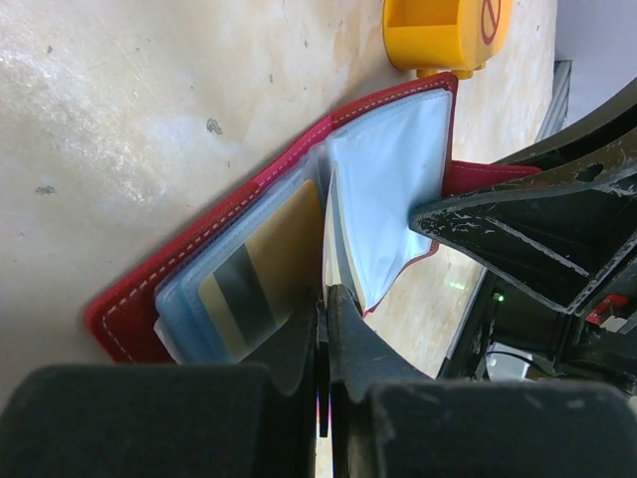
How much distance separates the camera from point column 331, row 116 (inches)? 6.0 inches, roughly.
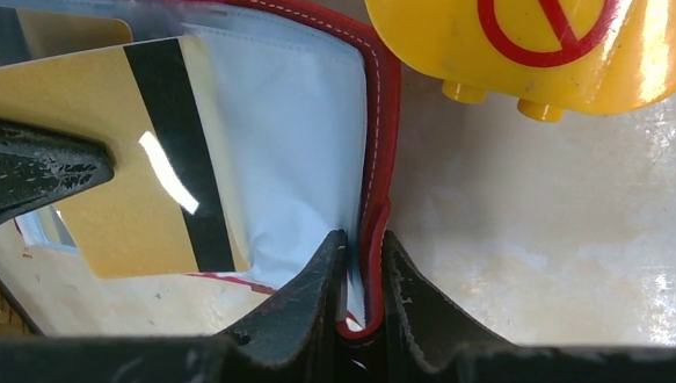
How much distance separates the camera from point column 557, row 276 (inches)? 5.8 inches, roughly.
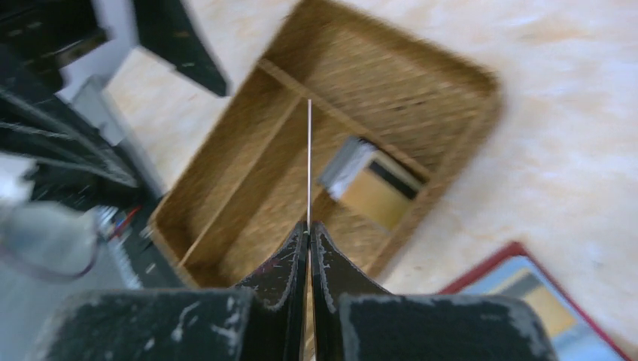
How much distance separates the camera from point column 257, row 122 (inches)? 17.5 inches, roughly.
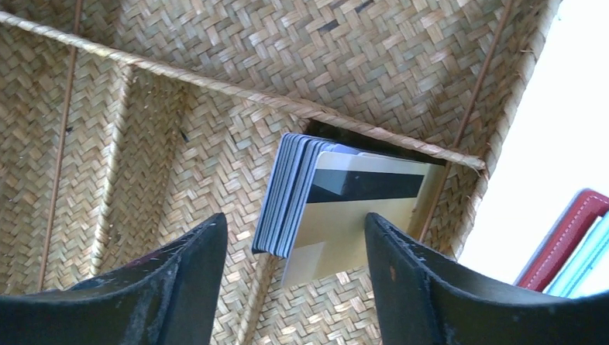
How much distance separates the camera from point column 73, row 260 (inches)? 9.9 inches, roughly.
